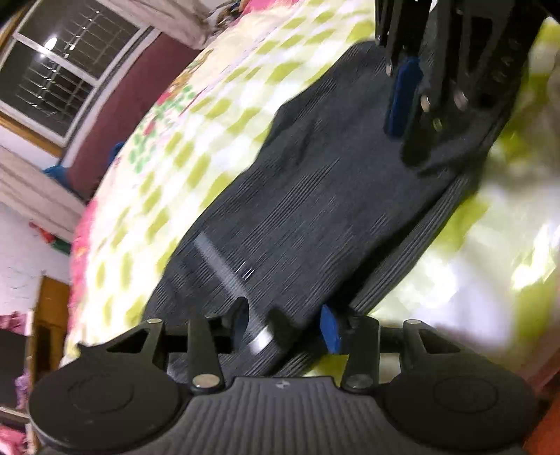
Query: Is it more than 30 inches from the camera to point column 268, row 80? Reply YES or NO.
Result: NO.
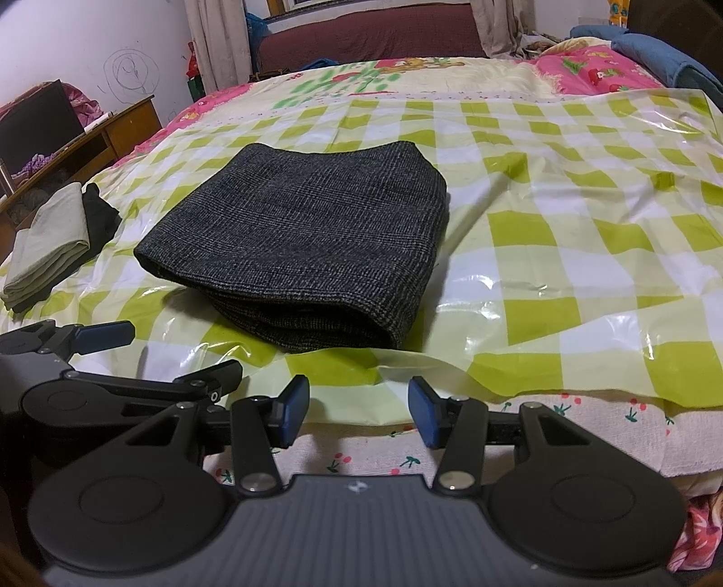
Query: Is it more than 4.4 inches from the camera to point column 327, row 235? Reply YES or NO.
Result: YES.
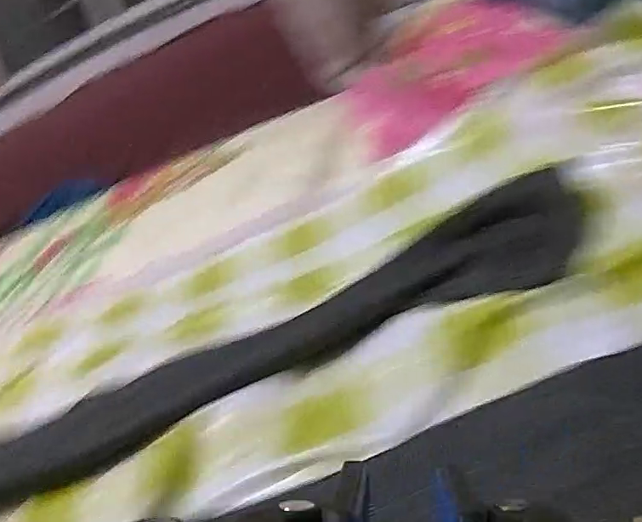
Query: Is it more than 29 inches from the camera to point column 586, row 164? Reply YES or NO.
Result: NO.
